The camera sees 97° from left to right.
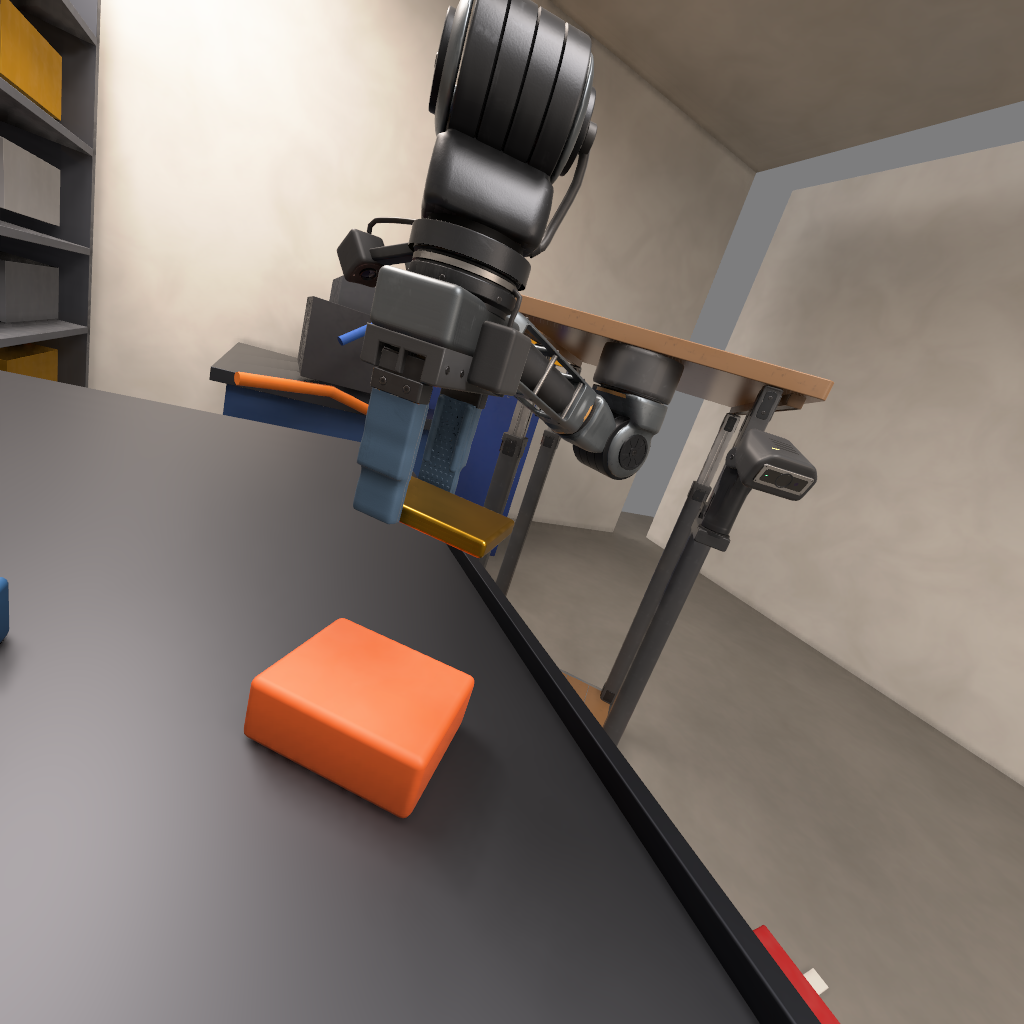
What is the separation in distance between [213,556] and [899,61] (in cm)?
368.1

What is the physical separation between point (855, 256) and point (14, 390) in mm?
4463

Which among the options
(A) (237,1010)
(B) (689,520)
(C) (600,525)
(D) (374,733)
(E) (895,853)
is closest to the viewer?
(A) (237,1010)

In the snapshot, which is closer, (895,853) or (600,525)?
(895,853)

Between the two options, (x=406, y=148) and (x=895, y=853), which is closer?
(x=895, y=853)

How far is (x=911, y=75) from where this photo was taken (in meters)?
2.313

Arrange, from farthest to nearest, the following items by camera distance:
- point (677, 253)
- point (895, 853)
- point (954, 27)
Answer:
point (677, 253)
point (954, 27)
point (895, 853)

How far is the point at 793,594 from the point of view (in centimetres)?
332.3

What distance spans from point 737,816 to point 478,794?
164.2 centimetres

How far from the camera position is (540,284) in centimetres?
317.8

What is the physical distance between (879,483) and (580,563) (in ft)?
6.611

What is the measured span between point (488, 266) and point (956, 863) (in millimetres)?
2534

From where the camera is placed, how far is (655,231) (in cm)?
338.0

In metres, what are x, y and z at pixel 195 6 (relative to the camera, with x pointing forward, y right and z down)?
(2.042, -1.431, -2.285)

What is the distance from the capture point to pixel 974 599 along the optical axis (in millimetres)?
2499

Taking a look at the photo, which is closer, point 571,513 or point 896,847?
point 896,847

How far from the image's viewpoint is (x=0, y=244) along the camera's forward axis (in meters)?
1.953

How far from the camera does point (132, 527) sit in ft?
1.651

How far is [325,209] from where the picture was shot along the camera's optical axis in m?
2.519

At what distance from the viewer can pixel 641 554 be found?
13.189 feet

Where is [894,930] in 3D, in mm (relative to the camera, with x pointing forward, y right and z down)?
(1294, 1095, 1199)

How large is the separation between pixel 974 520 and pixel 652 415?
2.939 m

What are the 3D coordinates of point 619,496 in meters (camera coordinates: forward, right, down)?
(4.269, 1.016, -0.146)
